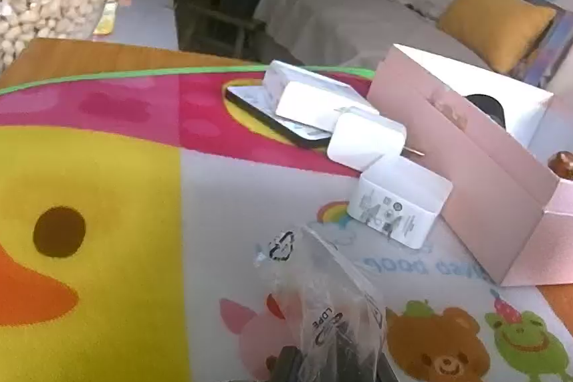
the mustard-yellow cushion at (489,21) or the white package at (363,135) nearer to camera the white package
What depth does the camera see the pink box at (530,226) at in inches? approx. 9.4 in
Looking at the white package at (363,135), how wide is it in inches? approx. 1.7 in
